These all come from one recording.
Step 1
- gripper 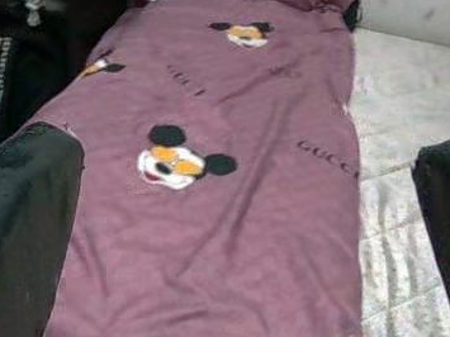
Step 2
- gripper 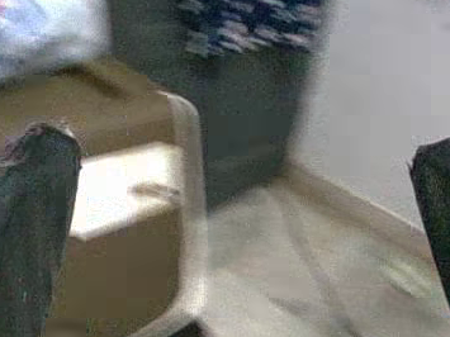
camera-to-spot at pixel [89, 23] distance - 52.3 cm
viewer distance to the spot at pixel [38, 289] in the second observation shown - 8.2 cm
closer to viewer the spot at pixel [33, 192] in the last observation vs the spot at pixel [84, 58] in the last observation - The spot at pixel [33, 192] in the last observation
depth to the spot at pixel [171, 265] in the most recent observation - 52.8 cm
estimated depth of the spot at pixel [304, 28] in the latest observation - 129.2 cm
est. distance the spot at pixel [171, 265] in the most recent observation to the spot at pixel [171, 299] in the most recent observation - 4.7 cm
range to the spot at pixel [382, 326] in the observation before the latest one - 58.7 cm
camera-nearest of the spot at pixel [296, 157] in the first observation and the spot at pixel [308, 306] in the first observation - The spot at pixel [308, 306] in the first observation
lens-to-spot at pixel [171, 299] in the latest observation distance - 55.3 cm
